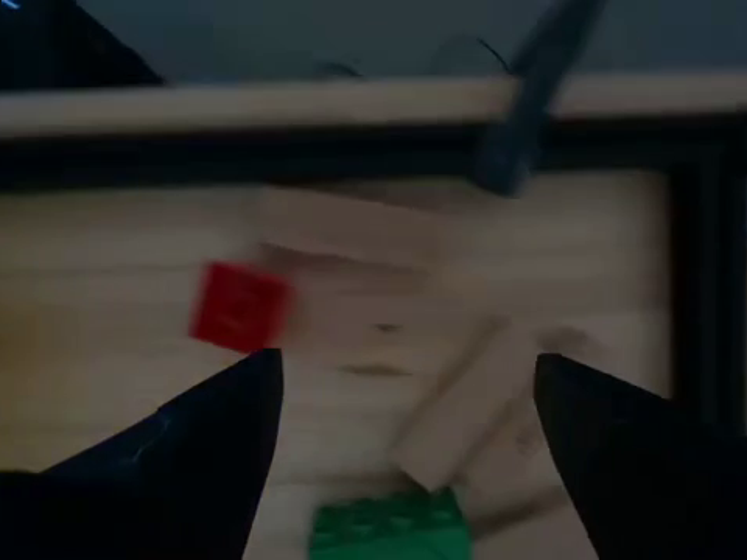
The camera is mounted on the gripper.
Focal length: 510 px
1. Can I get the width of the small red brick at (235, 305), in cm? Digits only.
3
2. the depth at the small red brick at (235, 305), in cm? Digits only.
20
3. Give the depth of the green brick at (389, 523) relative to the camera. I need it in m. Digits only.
0.20
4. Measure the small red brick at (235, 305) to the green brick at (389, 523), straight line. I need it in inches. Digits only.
4
